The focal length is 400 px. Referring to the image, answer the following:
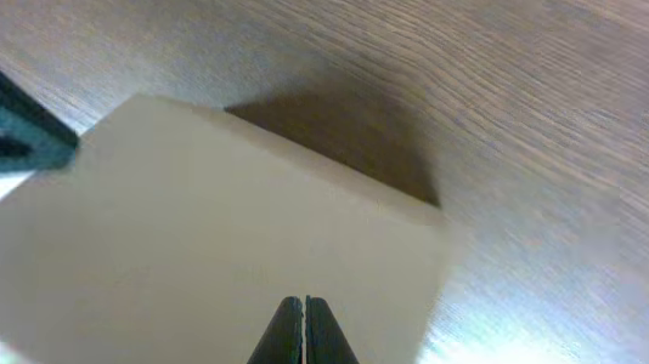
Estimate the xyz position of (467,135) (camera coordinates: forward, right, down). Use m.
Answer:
(0.281, 0.100, -0.033)

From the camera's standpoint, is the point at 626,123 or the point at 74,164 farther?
the point at 626,123

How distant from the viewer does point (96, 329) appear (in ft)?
0.496

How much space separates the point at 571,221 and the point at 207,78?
29.1cm

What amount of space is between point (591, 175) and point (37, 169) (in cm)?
31.3

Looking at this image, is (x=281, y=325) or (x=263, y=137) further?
(x=263, y=137)

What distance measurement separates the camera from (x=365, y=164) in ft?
0.983

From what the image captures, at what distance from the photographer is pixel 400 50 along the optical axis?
28.5 cm

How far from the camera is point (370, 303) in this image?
172mm

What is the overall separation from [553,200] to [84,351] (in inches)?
11.07

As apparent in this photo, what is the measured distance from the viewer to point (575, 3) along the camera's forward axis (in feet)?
0.841

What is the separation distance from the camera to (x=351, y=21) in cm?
29.0

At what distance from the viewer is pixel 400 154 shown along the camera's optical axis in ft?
0.961

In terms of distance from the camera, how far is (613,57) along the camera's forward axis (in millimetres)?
255

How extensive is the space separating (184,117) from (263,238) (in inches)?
3.70

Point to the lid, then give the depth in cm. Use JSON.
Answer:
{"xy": [188, 245], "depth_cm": 17.8}

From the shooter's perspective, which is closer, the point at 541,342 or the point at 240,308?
the point at 240,308

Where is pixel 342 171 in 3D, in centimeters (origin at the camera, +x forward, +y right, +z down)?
(30.1, 1.3, -0.8)
